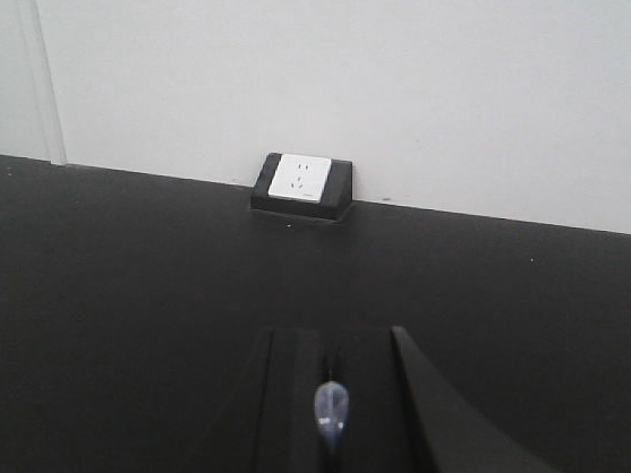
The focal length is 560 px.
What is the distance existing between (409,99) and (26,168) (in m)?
0.709

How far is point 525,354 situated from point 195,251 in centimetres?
42.3

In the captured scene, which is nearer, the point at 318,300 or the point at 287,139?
the point at 318,300

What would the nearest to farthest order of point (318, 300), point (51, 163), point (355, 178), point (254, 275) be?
point (318, 300), point (254, 275), point (355, 178), point (51, 163)

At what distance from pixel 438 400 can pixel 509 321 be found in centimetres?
54.6

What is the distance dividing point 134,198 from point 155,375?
45.8cm

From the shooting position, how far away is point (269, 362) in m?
0.105

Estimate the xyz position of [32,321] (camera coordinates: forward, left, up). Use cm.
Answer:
(59.0, 29.2, -8.8)

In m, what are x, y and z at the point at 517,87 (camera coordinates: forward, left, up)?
(0.761, -0.279, 0.206)

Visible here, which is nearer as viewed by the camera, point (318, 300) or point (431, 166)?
point (318, 300)

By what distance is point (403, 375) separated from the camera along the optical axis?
0.099 metres

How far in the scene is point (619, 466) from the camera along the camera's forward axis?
425mm

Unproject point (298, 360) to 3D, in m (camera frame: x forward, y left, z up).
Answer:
(0.104, 0.003, -0.023)

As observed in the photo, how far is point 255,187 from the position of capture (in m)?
0.872

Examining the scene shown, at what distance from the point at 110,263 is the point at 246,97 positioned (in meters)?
0.347

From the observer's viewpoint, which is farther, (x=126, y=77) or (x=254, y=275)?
(x=126, y=77)

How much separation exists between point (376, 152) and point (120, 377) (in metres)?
0.514

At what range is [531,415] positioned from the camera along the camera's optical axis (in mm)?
474

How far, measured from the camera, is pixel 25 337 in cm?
56.6

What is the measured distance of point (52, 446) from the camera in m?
0.438

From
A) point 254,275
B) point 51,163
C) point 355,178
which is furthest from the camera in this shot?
point 51,163

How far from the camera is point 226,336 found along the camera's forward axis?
1.870 feet

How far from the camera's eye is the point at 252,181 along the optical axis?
956 mm
